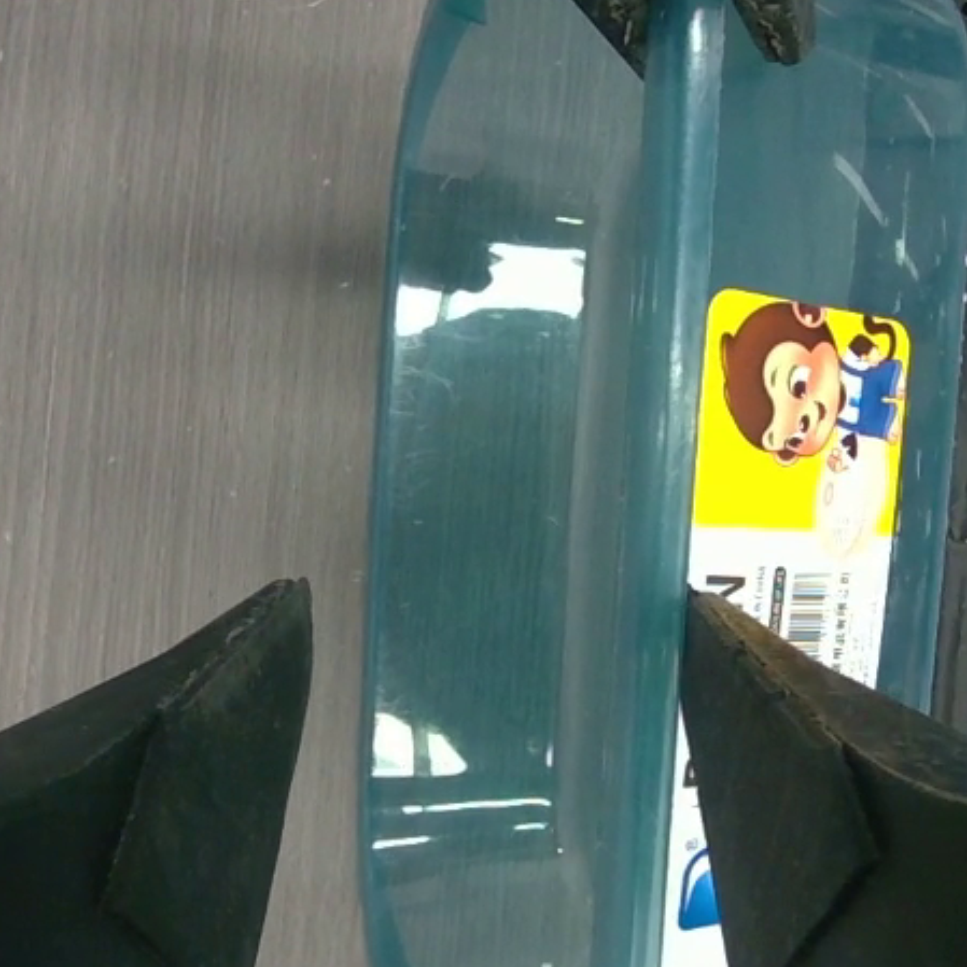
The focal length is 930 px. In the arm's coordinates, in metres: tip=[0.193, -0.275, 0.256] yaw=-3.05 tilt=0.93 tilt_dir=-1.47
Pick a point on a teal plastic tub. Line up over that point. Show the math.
Teal plastic tub: pixel (662, 227)
Spot straight below the gripper: (506, 567)
Gap right in the picture ~ 0.028 m
Gap up in the picture ~ 0.060 m
Picture right, in the arm's axes = (cos(yaw), sin(yaw)) = (cos(-3.05), sin(-3.05)) = (-0.996, -0.091)
Picture up, in the arm's axes = (-sin(yaw), cos(yaw)) = (0.091, -0.996)
Move = gap right * picture right + gap up * picture up = 0.028 * (-0.996, -0.091) + 0.060 * (0.091, -0.996) = (-0.022, -0.062) m
Goal = tip + move = (0.193, -0.275) + (-0.022, -0.062) = (0.171, -0.337) m
Length of the move = sqrt((-0.022)**2 + (-0.062)**2) = 0.066 m
Lined up before moving (within 0.02 m)? 0.066 >= 0.02, so no
